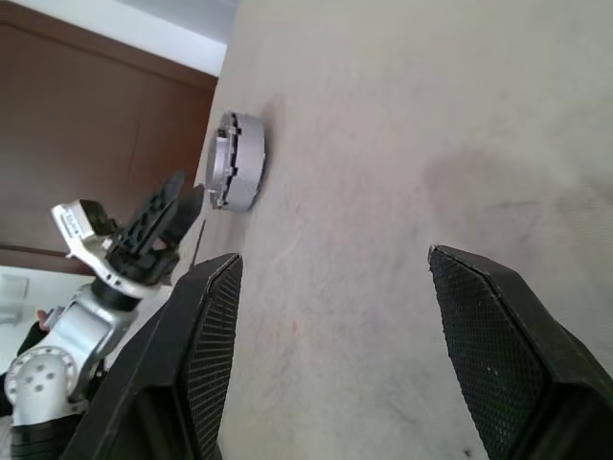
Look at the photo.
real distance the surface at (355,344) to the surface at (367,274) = 0.032 meters.
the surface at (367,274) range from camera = 0.172 meters.
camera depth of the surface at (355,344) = 0.169 meters.
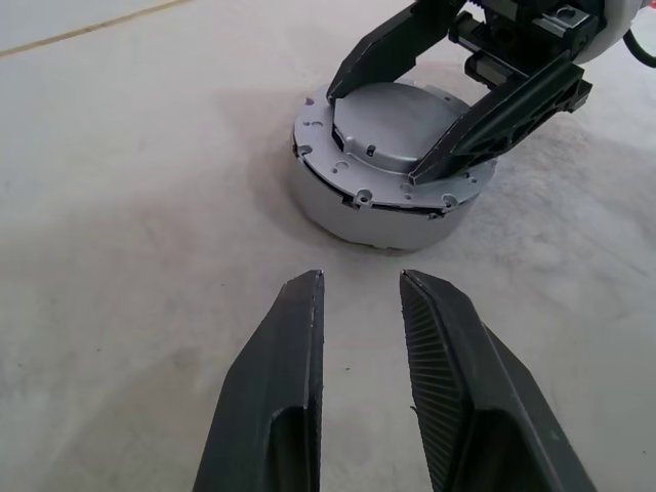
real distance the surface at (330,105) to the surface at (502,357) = 0.162 meters.
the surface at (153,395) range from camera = 0.149 meters.
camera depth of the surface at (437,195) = 0.173 meters.
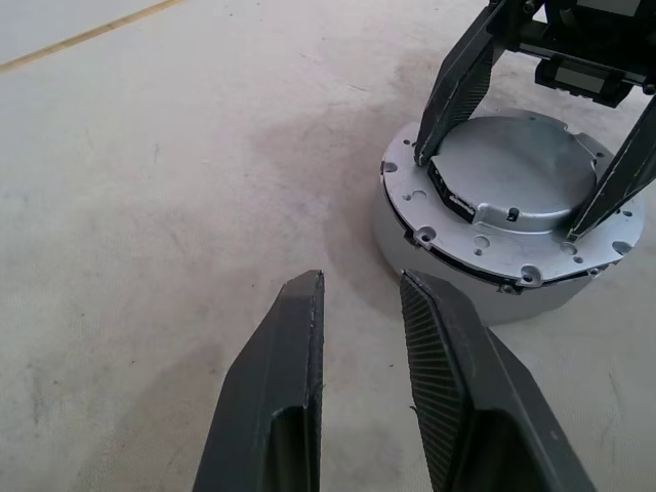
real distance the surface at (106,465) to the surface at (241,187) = 0.133 meters.
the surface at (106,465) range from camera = 0.134 meters.
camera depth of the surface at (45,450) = 0.136 meters.
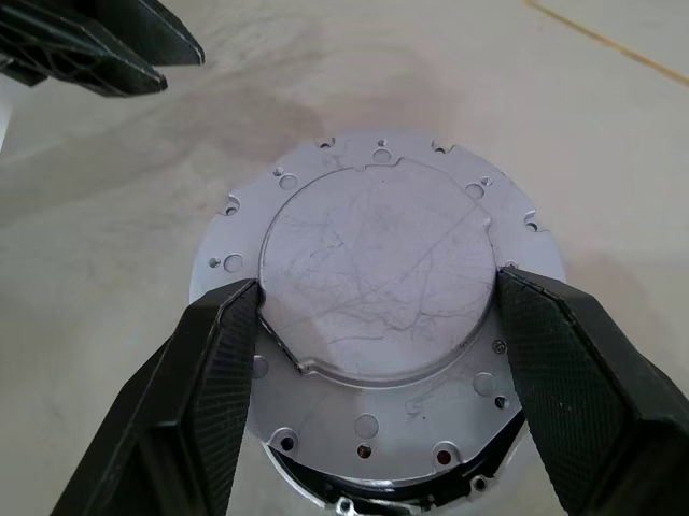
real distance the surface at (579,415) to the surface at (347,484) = 0.054 meters.
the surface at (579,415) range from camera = 0.065 meters.
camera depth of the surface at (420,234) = 0.104 meters.
